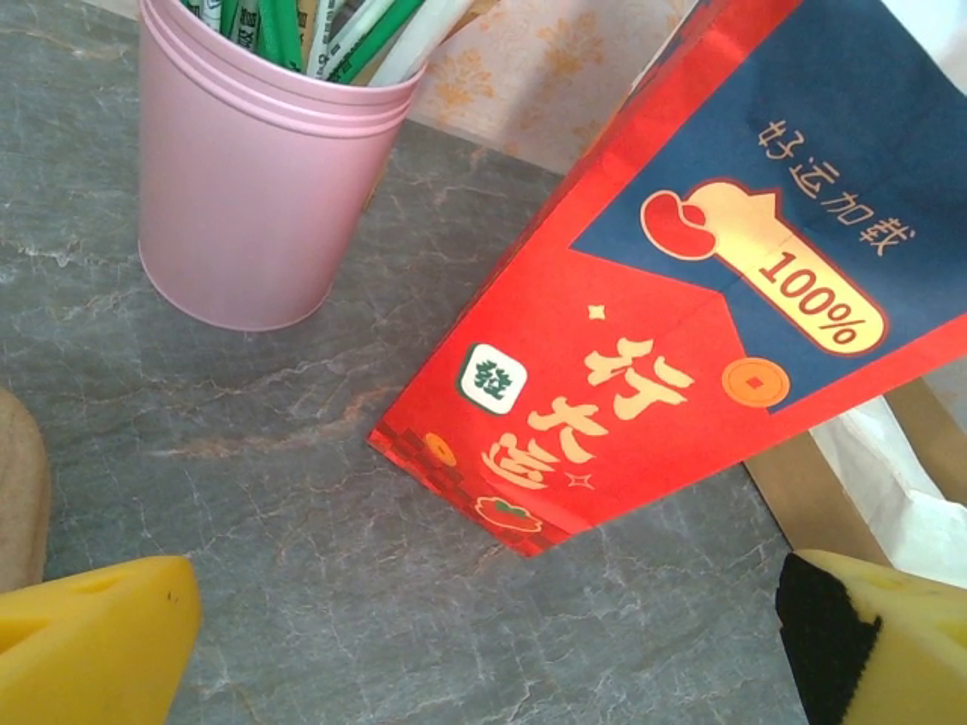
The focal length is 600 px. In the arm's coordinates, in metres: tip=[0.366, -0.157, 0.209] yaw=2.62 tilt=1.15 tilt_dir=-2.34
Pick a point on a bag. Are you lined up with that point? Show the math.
Bag: pixel (744, 268)
Where the gripper would land if lowered vertically: (253, 710)
Offset right in the image ≈ 0.080 m
Offset up in the image ≈ 0.096 m
Image right, in the arm's axes = (cos(yaw), sin(yaw)) = (cos(2.62), sin(2.62)) = (-0.867, 0.498)
Image up, in the arm's axes = (-sin(yaw), cos(yaw)) = (-0.498, -0.867)
Move = offset right · image right + offset up · image up = 0.080 · (-0.867, 0.498) + 0.096 · (-0.498, -0.867) = (-0.117, -0.043) m
New position = tip + move = (0.366, -0.157) + (-0.117, -0.043) = (0.249, -0.200) m
Length of the move = √((-0.117)² + (-0.043)²) = 0.125 m
Lined up (within 0.02 m)? 0.125 ≥ 0.02, so no
